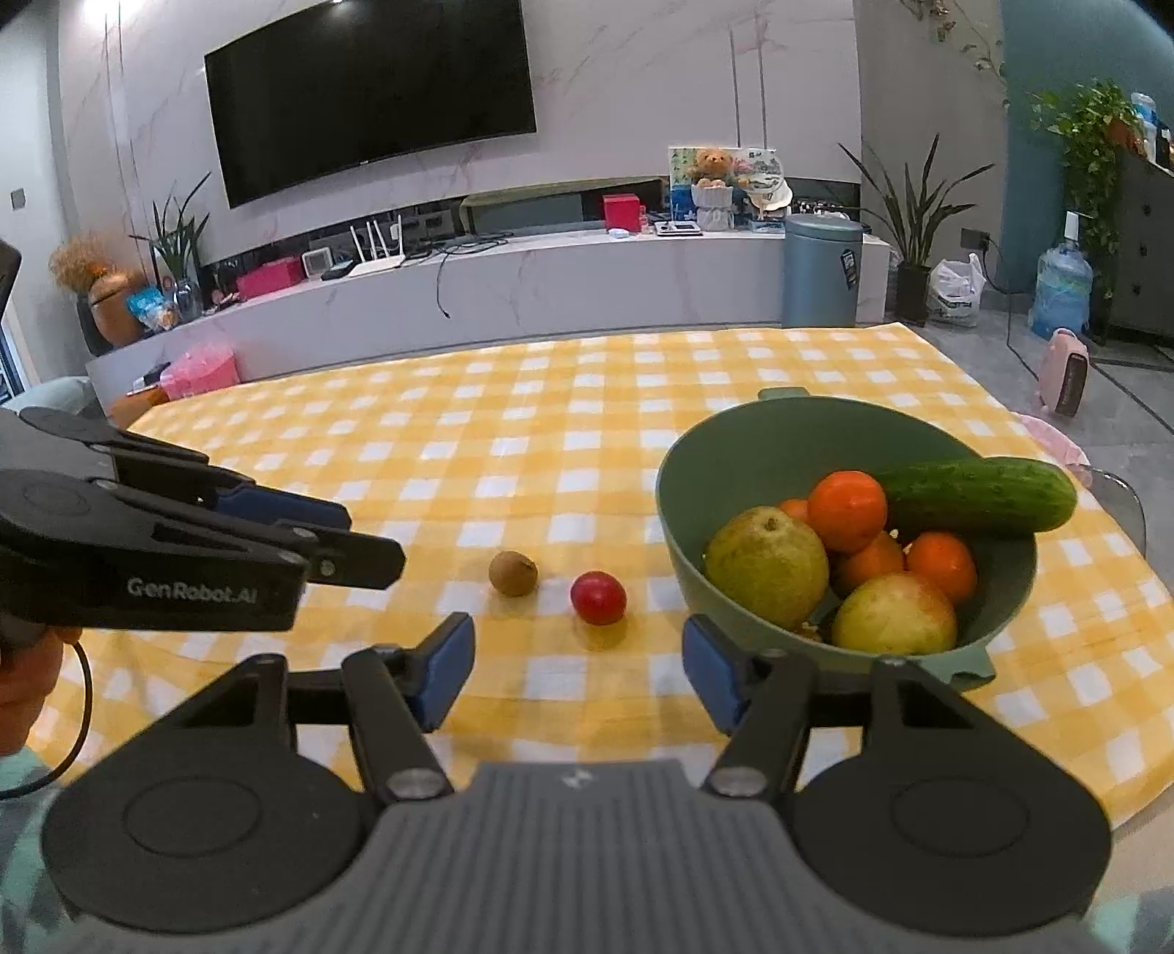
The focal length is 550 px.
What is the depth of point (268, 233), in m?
1.803
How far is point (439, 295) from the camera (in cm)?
172.8
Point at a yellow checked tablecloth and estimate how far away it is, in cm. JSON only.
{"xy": [513, 440], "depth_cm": 46.3}
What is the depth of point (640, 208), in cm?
168.7
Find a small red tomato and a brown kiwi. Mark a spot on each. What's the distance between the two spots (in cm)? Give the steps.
Small red tomato: pixel (599, 598), depth: about 28.8 cm
Brown kiwi: pixel (513, 573), depth: about 31.1 cm
Gap in the image plane: about 4.9 cm
Depth gap = 31.1 - 28.8 = 2.3 cm
Total distance = sqrt(gap in the image plane^2 + depth gap^2) = sqrt(4.9^2 + 2.3^2) = 5.4 cm
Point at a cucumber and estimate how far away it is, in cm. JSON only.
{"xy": [976, 492], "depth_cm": 21.3}
